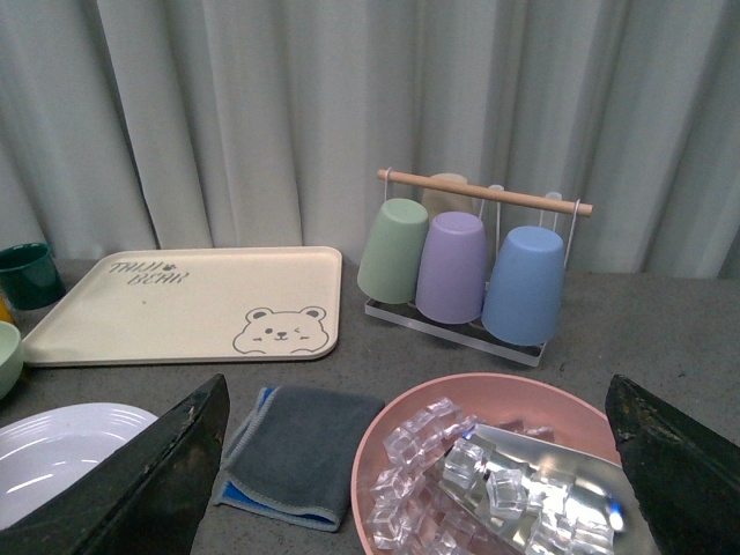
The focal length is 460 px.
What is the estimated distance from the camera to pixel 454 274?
48.2 cm

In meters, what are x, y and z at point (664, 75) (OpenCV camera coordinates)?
(0.378, -0.267, 0.587)

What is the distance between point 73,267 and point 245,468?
54.4 cm

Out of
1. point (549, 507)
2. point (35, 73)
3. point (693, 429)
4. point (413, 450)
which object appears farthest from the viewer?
point (35, 73)

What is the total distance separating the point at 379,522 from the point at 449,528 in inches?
2.10

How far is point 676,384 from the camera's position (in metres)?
0.503

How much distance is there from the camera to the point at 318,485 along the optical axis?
0.376 meters

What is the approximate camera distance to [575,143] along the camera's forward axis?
622 mm

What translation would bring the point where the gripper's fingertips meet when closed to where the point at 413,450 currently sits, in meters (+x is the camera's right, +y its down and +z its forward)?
(0.023, 0.100, 0.236)

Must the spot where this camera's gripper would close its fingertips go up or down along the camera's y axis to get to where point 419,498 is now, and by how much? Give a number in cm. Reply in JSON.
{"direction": "down", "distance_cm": 13.0}

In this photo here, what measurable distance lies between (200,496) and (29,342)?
0.618 m

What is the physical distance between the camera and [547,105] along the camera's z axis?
62.3 cm

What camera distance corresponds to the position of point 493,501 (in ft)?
0.984

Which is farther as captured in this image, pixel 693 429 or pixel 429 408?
pixel 429 408

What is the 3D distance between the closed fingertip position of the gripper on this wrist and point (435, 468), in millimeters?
253

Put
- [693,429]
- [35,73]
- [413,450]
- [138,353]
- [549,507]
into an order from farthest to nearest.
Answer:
[35,73] > [138,353] > [413,450] > [549,507] > [693,429]

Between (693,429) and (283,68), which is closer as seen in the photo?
(693,429)

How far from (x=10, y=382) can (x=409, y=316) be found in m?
0.451

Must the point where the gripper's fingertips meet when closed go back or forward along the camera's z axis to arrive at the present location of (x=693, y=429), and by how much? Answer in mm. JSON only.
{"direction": "back", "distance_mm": 20}

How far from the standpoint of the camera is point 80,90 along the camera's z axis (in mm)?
607

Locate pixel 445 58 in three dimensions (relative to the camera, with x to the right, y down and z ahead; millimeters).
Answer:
(98, -294, 599)

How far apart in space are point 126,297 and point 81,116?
0.839 feet

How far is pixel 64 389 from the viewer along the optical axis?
1.654 ft

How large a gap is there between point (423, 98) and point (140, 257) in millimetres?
511

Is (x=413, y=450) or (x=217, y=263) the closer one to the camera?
(x=413, y=450)

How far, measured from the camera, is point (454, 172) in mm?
659

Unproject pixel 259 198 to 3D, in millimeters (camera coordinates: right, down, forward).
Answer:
(-166, -128, 691)
